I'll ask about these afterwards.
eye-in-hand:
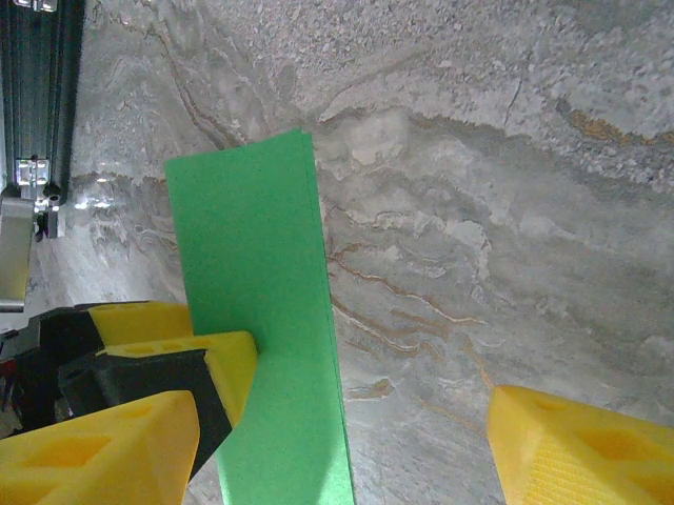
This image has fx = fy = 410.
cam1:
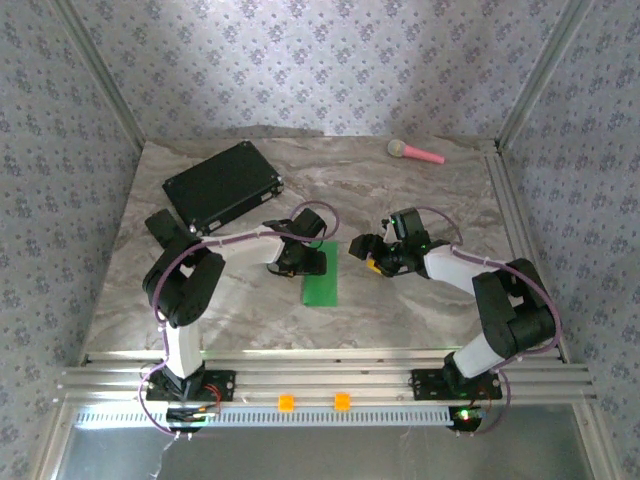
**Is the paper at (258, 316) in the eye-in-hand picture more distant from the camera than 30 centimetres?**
no

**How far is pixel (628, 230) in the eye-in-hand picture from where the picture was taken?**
~9.0 centimetres

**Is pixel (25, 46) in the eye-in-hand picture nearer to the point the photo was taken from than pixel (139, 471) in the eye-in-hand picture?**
no

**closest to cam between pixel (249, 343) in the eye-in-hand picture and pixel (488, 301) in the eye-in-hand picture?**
pixel (488, 301) in the eye-in-hand picture

